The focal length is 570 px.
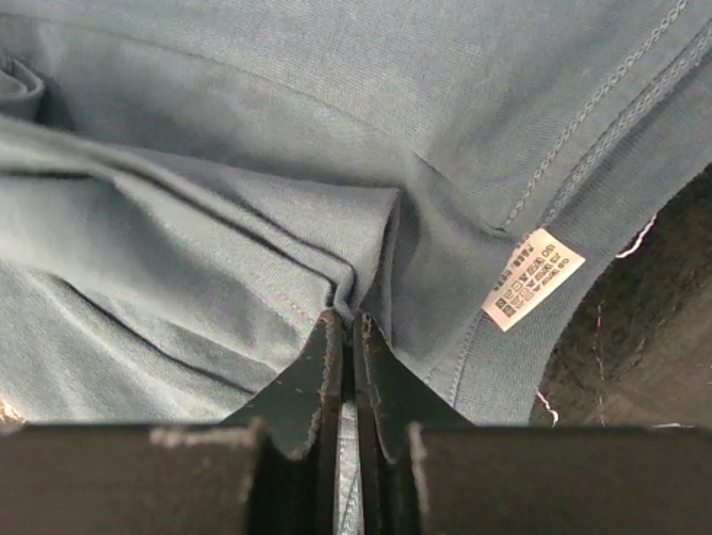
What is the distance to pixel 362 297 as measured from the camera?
0.150 m

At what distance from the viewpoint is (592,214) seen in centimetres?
13.7

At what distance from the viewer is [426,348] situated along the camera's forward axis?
15.7 cm

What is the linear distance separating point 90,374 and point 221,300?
0.063 meters

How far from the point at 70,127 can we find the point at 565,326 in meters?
0.156

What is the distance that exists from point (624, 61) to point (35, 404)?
0.209 m

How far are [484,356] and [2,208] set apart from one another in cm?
14.1

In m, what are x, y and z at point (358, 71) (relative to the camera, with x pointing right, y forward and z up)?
(0.001, 0.141, 0.049)

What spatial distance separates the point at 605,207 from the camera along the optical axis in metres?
0.136

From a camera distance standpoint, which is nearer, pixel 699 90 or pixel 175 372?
pixel 699 90

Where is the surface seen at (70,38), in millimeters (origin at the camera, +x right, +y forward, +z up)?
(-84, 165, 68)

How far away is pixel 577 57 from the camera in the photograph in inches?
5.01

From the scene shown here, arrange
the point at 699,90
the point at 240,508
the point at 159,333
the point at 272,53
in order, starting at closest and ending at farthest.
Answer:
the point at 240,508, the point at 699,90, the point at 272,53, the point at 159,333

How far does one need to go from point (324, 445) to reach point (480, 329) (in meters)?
0.094

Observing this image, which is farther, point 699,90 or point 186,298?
point 186,298

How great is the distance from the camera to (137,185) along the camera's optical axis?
157 mm

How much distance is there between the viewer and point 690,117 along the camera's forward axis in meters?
0.126

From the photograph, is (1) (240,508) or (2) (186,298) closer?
(1) (240,508)

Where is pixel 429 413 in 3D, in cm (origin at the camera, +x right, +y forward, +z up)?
(1.1, 8.4, -2.1)

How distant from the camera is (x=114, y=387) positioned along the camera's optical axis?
0.188 meters

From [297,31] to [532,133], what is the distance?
0.211 ft

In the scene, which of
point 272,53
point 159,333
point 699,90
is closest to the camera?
point 699,90

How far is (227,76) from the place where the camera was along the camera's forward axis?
0.153 meters
